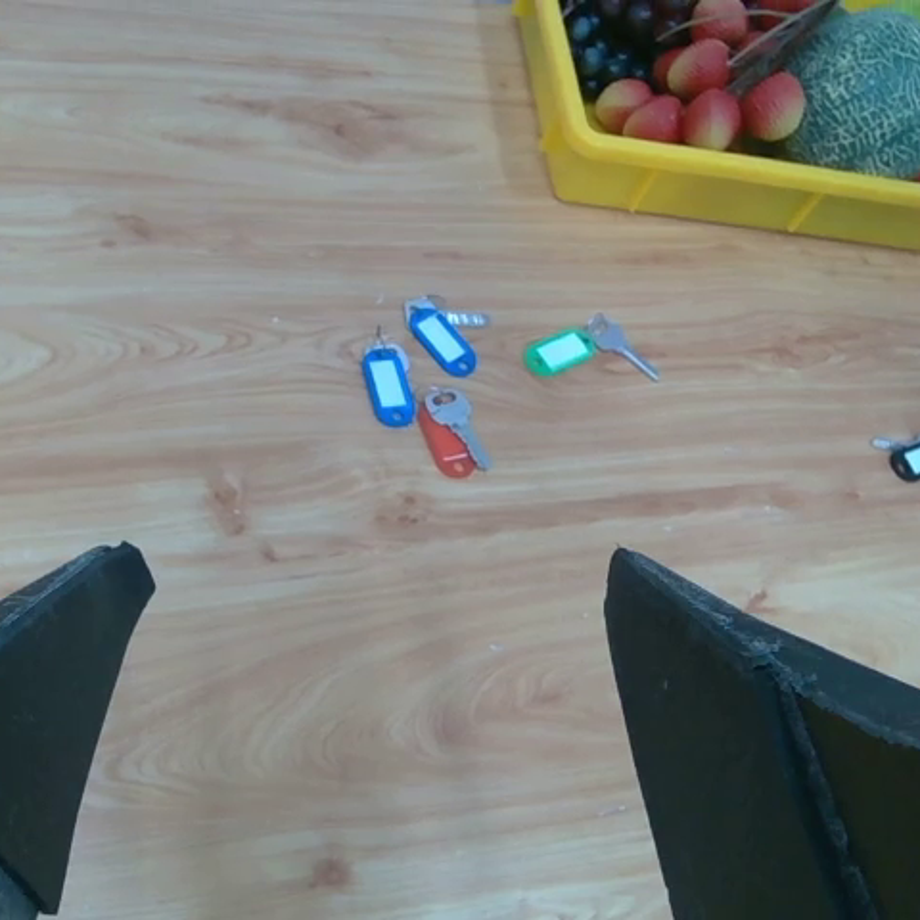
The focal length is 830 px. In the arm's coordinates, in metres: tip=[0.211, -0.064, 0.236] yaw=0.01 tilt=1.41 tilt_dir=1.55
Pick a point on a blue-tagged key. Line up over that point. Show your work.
Blue-tagged key: pixel (439, 336)
Going straight down, the gripper lands at: (257, 777)
Gap right in the image ≈ 0.084 m
Gap up in the image ≈ 0.241 m
Image right, in the arm's axes = (cos(yaw), sin(yaw)) = (cos(0.01), sin(0.01)) = (1.000, 0.010)
Image up, in the arm's axes = (-sin(yaw), cos(yaw)) = (-0.010, 1.000)
Move = gap right × image right + gap up × image up = 0.084 × (1.000, 0.010) + 0.241 × (-0.010, 1.000) = (0.082, 0.242) m
New position = tip + move = (0.211, -0.064) + (0.082, 0.242) = (0.293, 0.178) m
Distance to move = √(0.082² + 0.242²) = 0.256 m
Lined up before moving (within 0.02 m)? 0.256 ≥ 0.02, so no
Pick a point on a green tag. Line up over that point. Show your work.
Green tag: pixel (564, 349)
Going straight down, the gripper lands at: (257, 777)
Gap right in the image ≈ 0.161 m
Gap up in the image ≈ 0.245 m
Image right, in the arm's axes = (cos(yaw), sin(yaw)) = (cos(0.01), sin(0.01)) = (1.000, 0.010)
Image up, in the arm's axes = (-sin(yaw), cos(yaw)) = (-0.010, 1.000)
Move = gap right × image right + gap up × image up = 0.161 × (1.000, 0.010) + 0.245 × (-0.010, 1.000) = (0.159, 0.247) m
New position = tip + move = (0.211, -0.064) + (0.159, 0.247) = (0.370, 0.183) m
Distance to move = √(0.159² + 0.247²) = 0.294 m
Lined up before moving (within 0.02 m)? 0.294 ≥ 0.02, so no
